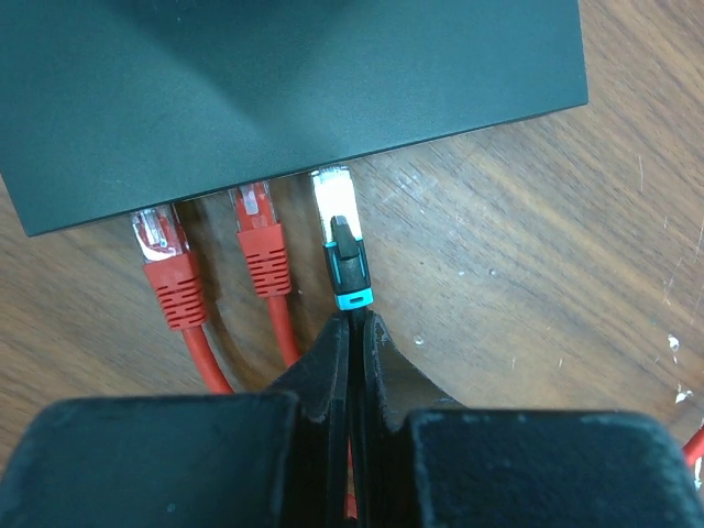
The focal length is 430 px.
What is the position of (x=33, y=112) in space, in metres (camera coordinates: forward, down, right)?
(0.104, -0.038, -0.080)

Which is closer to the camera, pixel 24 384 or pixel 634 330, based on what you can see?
pixel 24 384

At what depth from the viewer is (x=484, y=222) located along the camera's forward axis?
152 millimetres

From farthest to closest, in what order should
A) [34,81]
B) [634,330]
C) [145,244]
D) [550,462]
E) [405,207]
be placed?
[634,330] > [405,207] > [145,244] > [34,81] > [550,462]

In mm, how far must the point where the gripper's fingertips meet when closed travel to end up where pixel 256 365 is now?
38

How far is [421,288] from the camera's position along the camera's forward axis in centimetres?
15.3

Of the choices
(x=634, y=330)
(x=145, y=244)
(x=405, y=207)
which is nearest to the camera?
(x=145, y=244)

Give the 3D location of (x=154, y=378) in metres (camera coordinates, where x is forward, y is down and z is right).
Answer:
(0.147, 0.037, -0.070)

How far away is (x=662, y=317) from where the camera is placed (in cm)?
16.9

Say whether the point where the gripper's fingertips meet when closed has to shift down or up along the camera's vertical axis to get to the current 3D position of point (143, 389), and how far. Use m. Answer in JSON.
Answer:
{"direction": "down", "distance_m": 0.023}

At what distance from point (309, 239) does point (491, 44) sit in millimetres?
78

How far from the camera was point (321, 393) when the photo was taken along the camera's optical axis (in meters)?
0.08

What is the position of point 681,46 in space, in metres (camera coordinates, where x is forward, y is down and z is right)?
(0.149, -0.078, 0.112)

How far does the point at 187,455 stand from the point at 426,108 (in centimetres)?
10.7

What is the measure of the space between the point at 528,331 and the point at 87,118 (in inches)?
6.09

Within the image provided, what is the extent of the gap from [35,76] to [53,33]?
11mm

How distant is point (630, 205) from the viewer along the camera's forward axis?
6.22 inches

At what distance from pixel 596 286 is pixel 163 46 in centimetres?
16.1

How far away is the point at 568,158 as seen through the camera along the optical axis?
15.1 centimetres

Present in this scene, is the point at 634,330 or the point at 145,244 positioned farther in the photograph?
the point at 634,330

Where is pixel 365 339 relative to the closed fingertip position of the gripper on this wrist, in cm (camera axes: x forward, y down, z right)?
(-2.7, 0.1, 0.3)

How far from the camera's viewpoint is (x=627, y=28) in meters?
0.14

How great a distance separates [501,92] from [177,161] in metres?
0.09

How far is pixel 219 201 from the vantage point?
0.454 feet

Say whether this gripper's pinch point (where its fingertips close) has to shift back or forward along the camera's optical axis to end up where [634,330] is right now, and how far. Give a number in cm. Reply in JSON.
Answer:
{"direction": "forward", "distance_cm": 1.9}

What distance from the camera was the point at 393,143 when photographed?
0.12m
